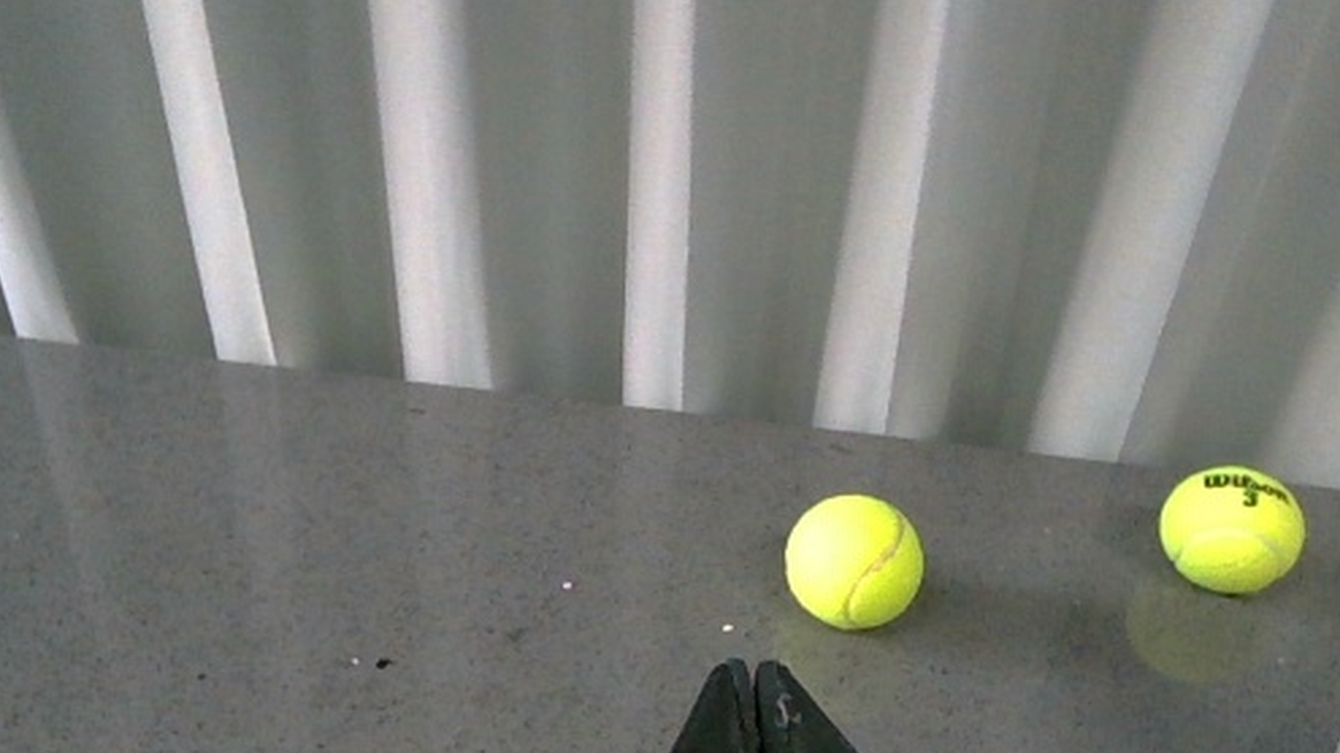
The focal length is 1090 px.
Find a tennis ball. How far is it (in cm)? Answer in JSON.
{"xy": [856, 556], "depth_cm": 51.2}
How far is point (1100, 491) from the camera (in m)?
0.677
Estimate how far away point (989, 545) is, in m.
0.616
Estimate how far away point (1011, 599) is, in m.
0.573
